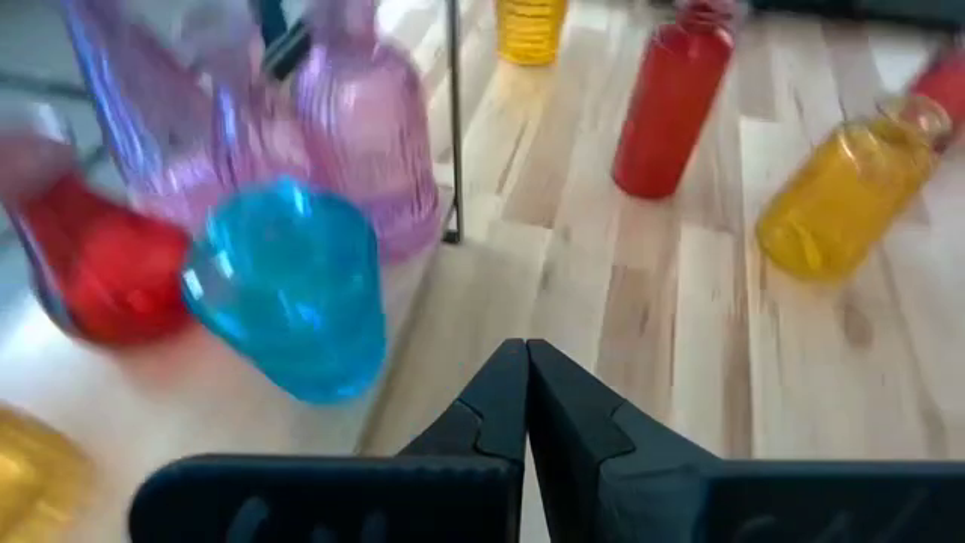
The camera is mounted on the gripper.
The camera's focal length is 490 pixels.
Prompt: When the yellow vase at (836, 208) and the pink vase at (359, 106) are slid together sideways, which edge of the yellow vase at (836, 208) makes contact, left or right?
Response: left

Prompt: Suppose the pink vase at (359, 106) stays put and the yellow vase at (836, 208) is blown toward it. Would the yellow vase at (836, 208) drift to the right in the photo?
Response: no

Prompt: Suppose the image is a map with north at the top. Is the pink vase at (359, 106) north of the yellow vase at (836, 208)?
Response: yes

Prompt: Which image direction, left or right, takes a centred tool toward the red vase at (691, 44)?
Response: right

